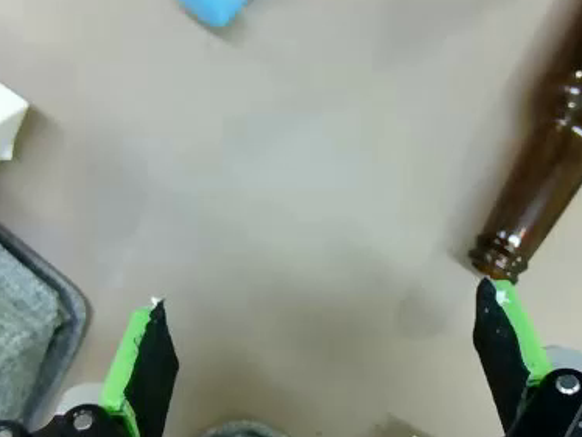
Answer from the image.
Identify whichever of point x=358, y=151 and the brown bottle at x=578, y=109 lies farther from the camera.
point x=358, y=151

Point x=489, y=86 is how far from the brown bottle at x=578, y=109? Report lengths in cm.
~5.3 centimetres

Is point x=83, y=104 more than 16 centimetres from where the picture was taken?
yes

Give me the depth of point x=489, y=86. Report lengths in cm.
~26.6 centimetres

distance from point x=83, y=104 to point x=548, y=210? Report lengths in cm.
~21.3 centimetres

